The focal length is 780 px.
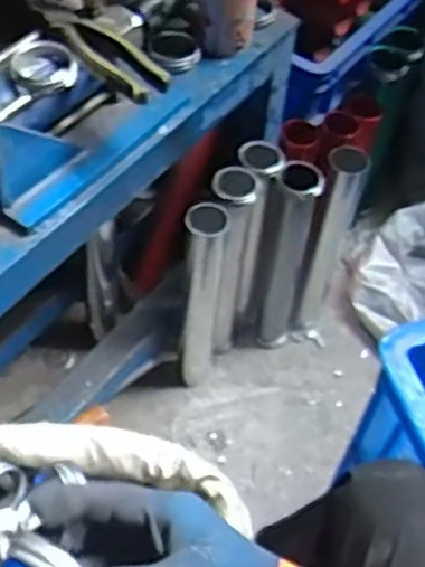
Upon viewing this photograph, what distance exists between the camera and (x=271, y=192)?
101.6 centimetres

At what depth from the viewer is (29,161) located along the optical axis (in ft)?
2.398

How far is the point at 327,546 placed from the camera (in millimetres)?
613

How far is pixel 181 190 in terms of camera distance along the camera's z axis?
1172 mm

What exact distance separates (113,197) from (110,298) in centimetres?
36.0

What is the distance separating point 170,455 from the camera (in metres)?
0.707

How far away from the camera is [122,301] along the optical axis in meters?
1.205

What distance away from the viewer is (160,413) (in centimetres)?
117.3

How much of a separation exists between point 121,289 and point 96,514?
2.488 ft

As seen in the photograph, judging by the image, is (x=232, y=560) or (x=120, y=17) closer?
(x=232, y=560)

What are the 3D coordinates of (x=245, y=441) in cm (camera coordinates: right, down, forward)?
(4.8, 23.3, 114.8)

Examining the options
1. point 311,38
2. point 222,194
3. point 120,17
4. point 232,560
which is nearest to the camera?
point 232,560

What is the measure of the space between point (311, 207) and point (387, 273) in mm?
288

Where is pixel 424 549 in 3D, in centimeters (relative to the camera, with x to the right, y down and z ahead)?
(15.5, 19.5, 57.3)

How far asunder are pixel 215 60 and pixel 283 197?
195mm

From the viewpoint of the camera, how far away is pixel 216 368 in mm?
1199

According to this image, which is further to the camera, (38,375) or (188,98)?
(38,375)

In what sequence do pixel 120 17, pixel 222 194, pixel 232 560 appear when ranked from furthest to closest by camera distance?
pixel 222 194, pixel 120 17, pixel 232 560

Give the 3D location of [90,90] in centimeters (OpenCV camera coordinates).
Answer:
(-12.3, -19.4, 78.2)

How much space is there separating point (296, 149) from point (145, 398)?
0.440 metres

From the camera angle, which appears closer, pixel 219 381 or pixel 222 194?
pixel 222 194

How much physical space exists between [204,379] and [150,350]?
0.097m

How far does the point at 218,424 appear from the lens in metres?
1.160
